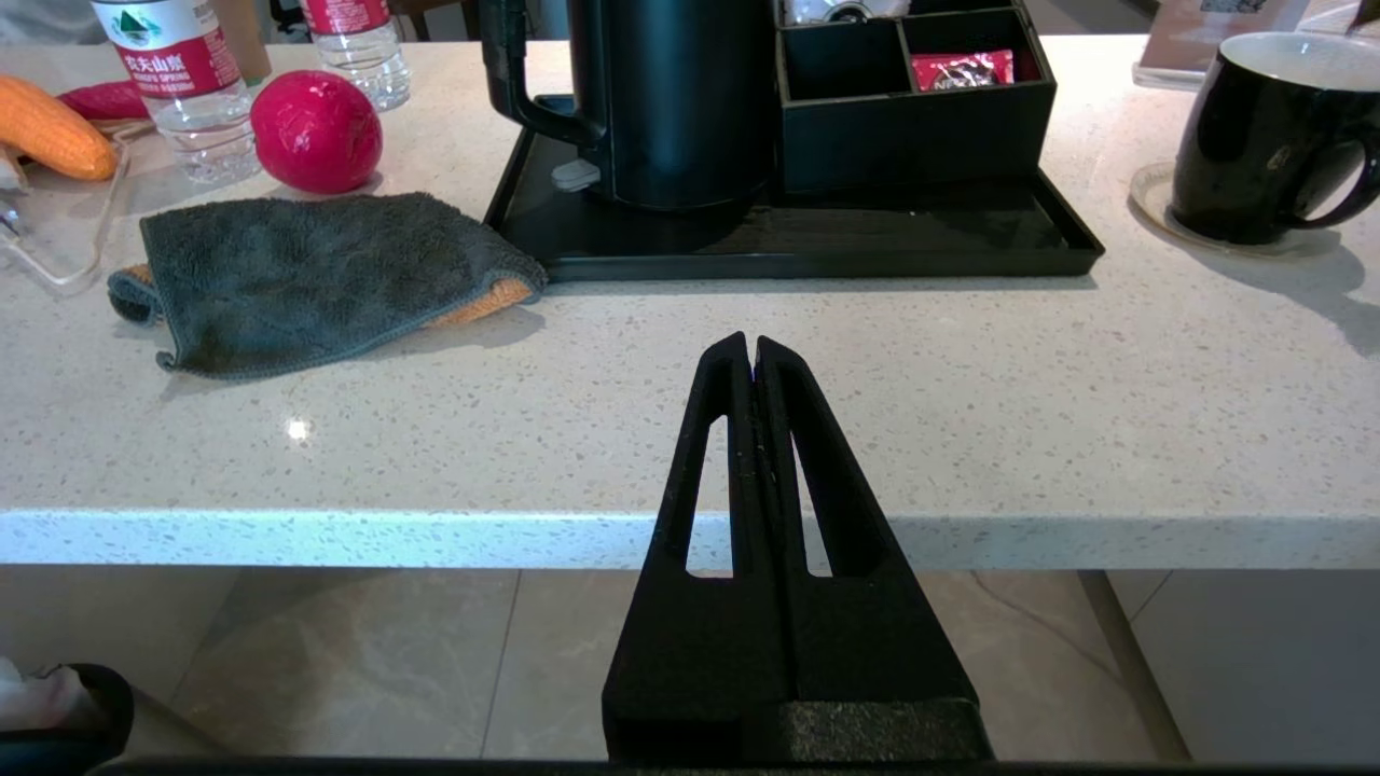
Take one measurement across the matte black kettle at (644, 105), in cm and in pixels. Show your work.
Actual size: about 17.7 cm
Edge pixels: (494, 105), (775, 105)
Apparent size = 775 - 494 = 281 px
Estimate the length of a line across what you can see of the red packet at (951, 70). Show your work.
Actual size: about 6.3 cm
Edge pixels: (916, 73), (1013, 67)
Apparent size = sqrt((1013 - 916)^2 + (73 - 67)^2) = 97 px
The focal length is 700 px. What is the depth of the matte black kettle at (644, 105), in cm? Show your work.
Distance = focal length * actual size / apparent size = 700 * 17.7 / 281 = 44.1 cm
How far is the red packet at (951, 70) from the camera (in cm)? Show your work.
Distance = focal length * actual size / apparent size = 700 * 6.3 / 97 = 45.5 cm
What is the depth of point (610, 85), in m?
0.41
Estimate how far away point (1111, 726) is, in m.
1.07
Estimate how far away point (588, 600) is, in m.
1.26
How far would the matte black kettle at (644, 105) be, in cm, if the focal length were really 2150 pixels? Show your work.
Distance = focal length * actual size / apparent size = 2150 * 17.7 / 281 = 135.4 cm
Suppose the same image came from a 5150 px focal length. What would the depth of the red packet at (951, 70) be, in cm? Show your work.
Distance = focal length * actual size / apparent size = 5150 * 6.3 / 97 = 334.5 cm
